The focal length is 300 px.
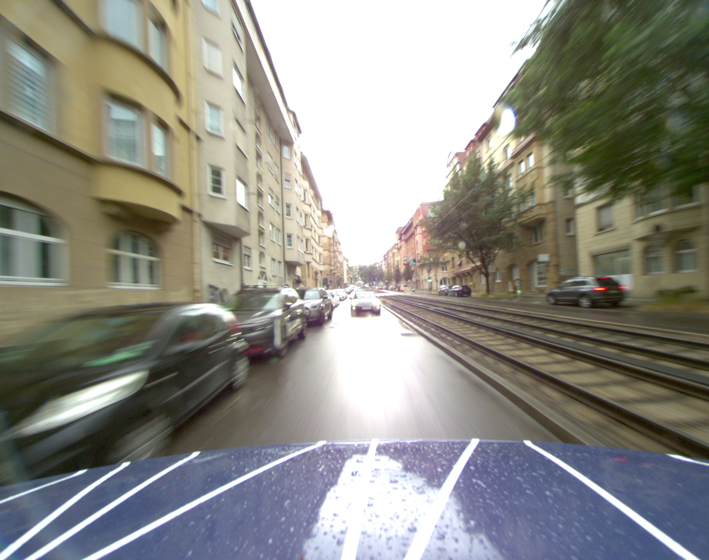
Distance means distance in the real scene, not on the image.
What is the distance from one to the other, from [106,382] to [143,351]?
0.96 meters

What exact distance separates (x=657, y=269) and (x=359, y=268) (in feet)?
176

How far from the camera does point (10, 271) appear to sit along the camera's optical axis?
6.48 m

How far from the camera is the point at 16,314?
19.9 ft

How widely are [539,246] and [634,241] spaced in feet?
31.0

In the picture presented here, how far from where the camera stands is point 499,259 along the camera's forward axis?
33.7m

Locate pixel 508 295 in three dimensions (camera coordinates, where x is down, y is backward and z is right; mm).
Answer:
(1463, -26277, 14153)

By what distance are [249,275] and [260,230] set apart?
12.9 ft

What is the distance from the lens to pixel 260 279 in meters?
22.1

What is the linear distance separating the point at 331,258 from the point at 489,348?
65.5m

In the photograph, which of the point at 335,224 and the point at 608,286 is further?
the point at 335,224

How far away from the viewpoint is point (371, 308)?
16.8m

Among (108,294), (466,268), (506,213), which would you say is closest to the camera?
(108,294)

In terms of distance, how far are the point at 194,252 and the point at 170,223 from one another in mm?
2306

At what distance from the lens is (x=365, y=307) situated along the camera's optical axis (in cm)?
1669

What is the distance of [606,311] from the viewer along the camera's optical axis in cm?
1360

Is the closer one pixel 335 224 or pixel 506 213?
pixel 506 213

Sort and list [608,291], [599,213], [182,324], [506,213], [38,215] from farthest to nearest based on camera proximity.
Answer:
[506,213], [599,213], [608,291], [38,215], [182,324]

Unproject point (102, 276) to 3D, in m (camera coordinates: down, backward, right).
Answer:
(-0.07, -8.02, -6.31)

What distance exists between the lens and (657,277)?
1535 cm

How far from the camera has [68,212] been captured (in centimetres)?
725

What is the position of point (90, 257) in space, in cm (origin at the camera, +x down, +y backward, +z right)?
(-54, -772, -633)

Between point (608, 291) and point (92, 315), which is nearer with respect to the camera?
point (92, 315)
